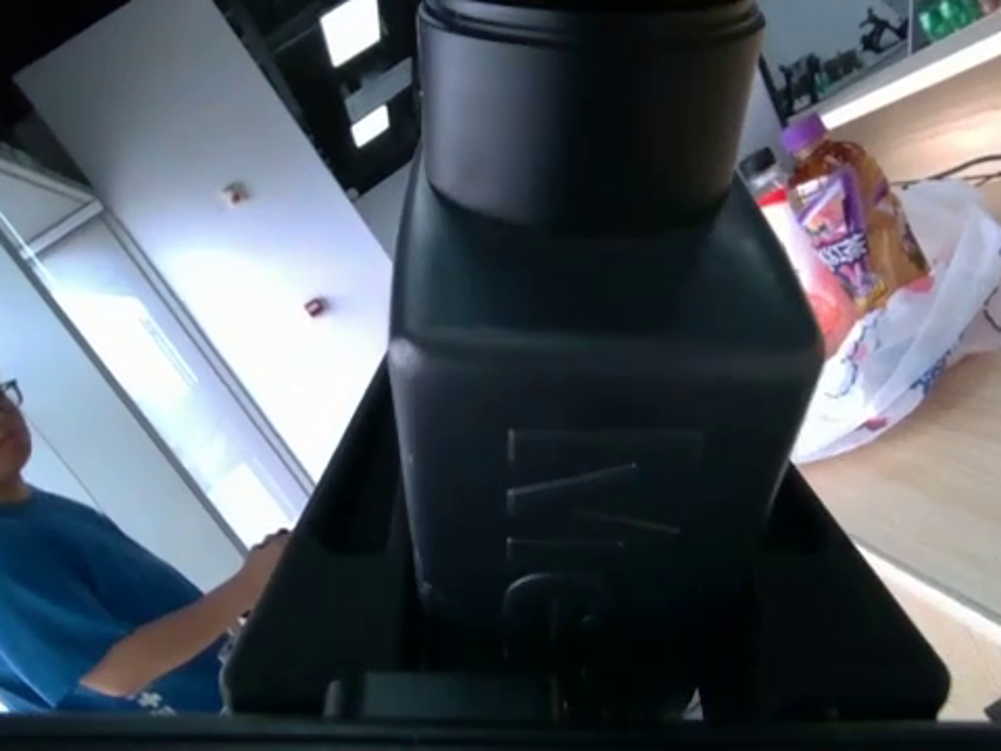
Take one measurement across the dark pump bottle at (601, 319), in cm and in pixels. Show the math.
Physical size: about 3.5 cm
Edge pixels: (393, 319), (812, 319)
Size in the image = 812 - 393 = 419 px
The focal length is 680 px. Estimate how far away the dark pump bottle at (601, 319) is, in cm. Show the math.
Depth = focal length * physical size / size in the image = 680 * 3.5 / 419 = 5.7 cm
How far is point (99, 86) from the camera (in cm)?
295.2
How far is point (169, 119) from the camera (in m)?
3.007
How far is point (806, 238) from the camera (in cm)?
58.3
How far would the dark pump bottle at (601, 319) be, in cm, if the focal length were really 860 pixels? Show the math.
Depth = focal length * physical size / size in the image = 860 * 3.5 / 419 = 7.2 cm
